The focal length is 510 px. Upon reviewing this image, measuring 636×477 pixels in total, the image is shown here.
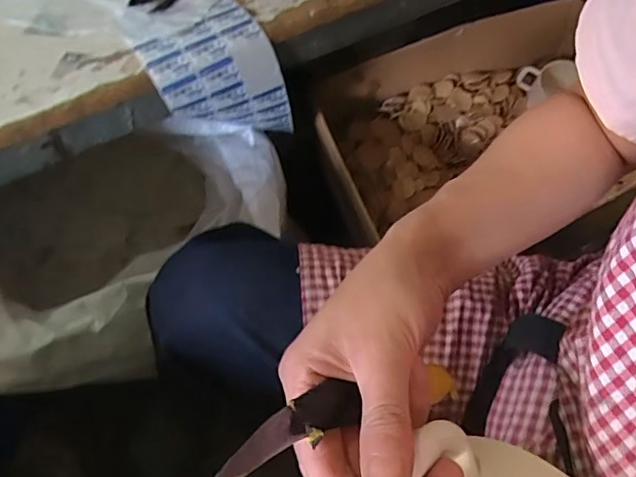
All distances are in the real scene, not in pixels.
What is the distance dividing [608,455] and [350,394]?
0.430 ft

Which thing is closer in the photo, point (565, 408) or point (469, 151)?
point (565, 408)

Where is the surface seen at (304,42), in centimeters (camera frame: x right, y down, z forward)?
(-1.2, -18.8, 47.9)

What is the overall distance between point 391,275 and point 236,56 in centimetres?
28.0

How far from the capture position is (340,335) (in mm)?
252

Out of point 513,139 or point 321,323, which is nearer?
point 321,323

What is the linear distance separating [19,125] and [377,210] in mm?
424

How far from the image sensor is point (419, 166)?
2.300ft

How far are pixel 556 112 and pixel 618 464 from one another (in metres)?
0.230

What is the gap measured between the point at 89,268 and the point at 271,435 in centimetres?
60.9

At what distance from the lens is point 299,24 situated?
1.515ft

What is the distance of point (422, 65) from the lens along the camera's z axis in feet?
2.318

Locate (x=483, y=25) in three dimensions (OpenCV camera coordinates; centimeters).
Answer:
(23.2, -29.8, 68.2)

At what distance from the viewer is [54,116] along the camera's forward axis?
415 mm

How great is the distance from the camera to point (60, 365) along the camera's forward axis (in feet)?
1.707

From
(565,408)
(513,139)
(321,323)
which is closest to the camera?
(321,323)

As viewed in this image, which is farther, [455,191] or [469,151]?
[469,151]

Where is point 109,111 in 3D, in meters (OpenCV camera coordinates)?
(-0.172, -0.106, 0.432)

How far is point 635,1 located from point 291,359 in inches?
11.34

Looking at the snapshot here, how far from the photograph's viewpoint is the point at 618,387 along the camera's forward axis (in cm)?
24.4

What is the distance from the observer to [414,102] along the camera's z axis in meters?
0.721

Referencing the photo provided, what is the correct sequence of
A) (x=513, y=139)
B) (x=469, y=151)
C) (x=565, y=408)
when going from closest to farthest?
(x=565, y=408) < (x=513, y=139) < (x=469, y=151)

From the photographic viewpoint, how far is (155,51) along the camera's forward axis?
439 millimetres
